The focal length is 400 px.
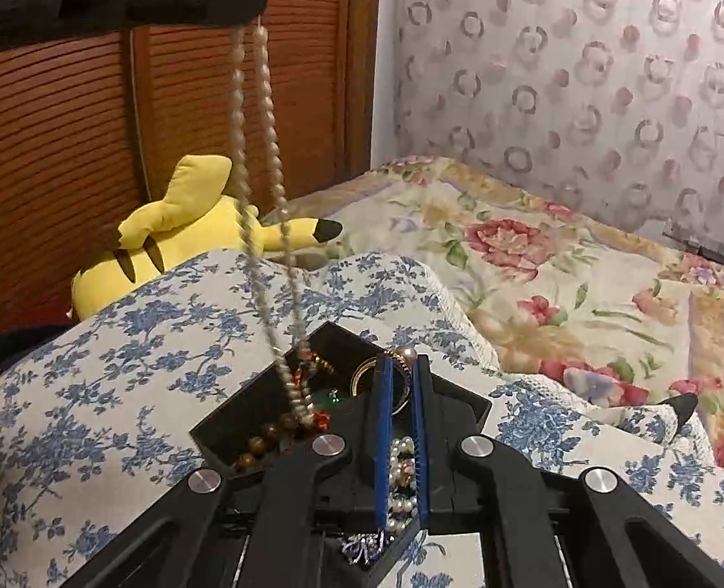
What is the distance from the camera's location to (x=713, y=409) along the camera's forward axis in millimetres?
519

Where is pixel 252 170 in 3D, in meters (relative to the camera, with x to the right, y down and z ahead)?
(-0.316, -0.345, 1.067)

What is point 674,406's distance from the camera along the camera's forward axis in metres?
0.455

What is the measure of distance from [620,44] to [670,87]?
0.305 meters

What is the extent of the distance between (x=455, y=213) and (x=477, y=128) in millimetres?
1022

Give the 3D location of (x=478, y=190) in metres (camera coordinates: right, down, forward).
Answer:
(0.394, -0.354, 1.285)

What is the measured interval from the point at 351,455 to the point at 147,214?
2.109 feet

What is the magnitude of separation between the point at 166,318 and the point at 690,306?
1.138 m

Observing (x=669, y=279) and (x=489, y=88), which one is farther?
(x=489, y=88)

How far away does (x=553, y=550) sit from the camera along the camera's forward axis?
0.164 ft

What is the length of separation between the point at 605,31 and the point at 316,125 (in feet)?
4.611

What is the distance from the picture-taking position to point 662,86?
122.4 cm

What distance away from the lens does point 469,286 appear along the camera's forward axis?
86.9 cm

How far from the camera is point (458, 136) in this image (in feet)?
6.560

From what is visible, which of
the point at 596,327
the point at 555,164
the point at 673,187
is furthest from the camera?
the point at 555,164

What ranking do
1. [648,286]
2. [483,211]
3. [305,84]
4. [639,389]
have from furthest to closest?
[483,211] > [305,84] > [648,286] > [639,389]

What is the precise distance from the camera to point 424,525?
7.0 centimetres

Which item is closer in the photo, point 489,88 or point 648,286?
point 648,286

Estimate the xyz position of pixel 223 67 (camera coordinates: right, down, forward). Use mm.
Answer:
(-360, -555, 836)

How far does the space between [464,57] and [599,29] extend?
730 millimetres

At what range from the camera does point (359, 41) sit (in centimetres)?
118.2

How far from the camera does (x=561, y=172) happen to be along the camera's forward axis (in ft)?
5.750

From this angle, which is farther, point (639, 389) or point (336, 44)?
point (336, 44)
